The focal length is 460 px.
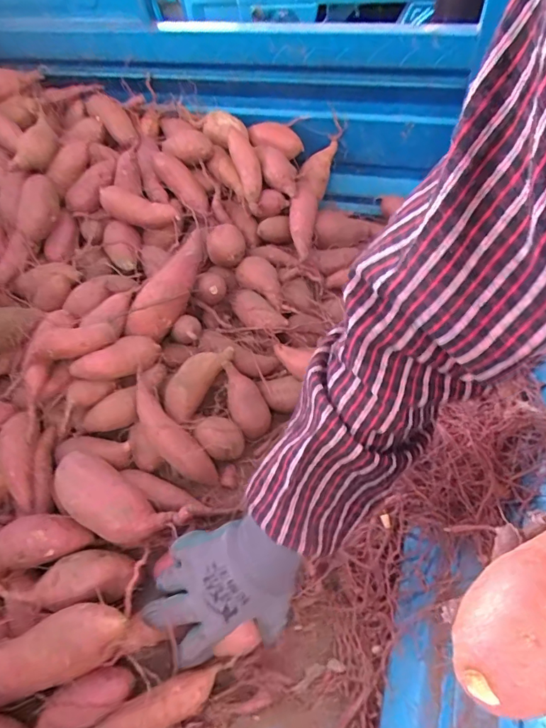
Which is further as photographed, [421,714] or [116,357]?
[116,357]

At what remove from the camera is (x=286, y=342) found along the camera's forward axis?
0.629 m

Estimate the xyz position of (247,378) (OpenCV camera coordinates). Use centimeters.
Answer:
(-3.3, 1.8, 58.7)

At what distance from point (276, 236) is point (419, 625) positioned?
549mm

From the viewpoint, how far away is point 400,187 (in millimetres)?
784

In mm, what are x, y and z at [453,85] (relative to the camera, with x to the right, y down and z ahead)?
(247, -380, 635)

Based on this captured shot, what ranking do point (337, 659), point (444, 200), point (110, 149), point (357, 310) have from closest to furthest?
point (444, 200) → point (357, 310) → point (337, 659) → point (110, 149)

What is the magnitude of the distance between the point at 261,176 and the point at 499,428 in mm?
490

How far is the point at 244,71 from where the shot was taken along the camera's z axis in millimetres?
711

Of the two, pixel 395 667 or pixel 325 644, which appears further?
pixel 325 644

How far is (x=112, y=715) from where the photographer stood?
15.84 inches

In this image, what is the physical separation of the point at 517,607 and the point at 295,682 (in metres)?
0.334

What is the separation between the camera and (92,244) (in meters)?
0.689

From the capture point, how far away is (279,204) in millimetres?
696

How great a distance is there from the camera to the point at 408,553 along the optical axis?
45.8 centimetres

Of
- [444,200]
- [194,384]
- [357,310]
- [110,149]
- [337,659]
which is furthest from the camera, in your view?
[110,149]

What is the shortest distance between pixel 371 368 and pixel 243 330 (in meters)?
0.344

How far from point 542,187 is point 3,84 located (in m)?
0.841

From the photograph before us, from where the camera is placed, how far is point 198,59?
2.310 feet

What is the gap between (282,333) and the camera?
0.624 meters

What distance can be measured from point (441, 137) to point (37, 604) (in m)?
0.832

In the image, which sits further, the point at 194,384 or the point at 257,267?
the point at 257,267

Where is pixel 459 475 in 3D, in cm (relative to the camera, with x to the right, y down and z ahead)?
(18.2, 10.9, 44.0)
